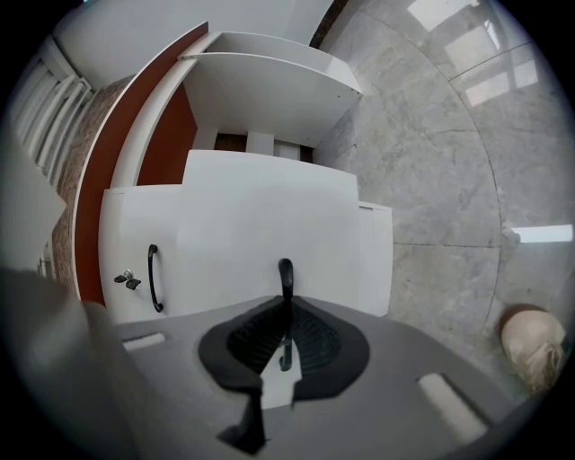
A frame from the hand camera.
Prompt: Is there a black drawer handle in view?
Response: yes

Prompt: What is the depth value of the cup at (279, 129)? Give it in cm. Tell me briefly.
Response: The camera can't see the cup from here.

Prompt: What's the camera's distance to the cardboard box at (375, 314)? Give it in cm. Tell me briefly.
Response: There isn't a cardboard box in this view.

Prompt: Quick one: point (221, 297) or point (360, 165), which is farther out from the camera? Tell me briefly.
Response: Looks like point (360, 165).

